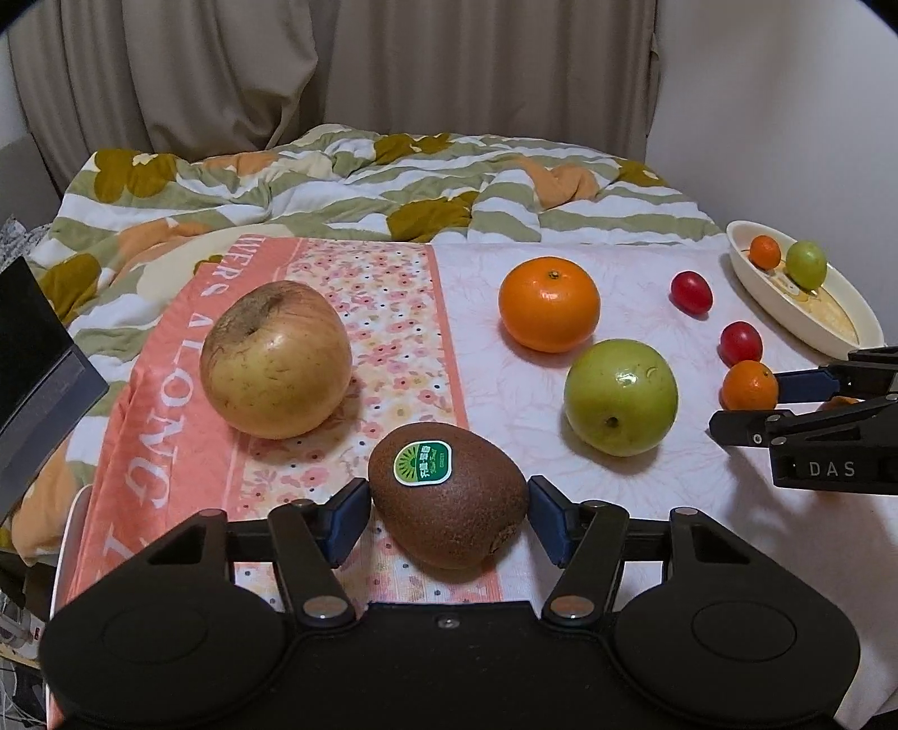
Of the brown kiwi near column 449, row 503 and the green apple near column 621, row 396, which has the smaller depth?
The brown kiwi

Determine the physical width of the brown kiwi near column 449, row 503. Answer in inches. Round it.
2 inches

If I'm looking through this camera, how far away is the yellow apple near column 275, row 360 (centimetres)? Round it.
16 centimetres

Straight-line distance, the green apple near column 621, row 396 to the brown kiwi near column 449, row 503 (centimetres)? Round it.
9 centimetres

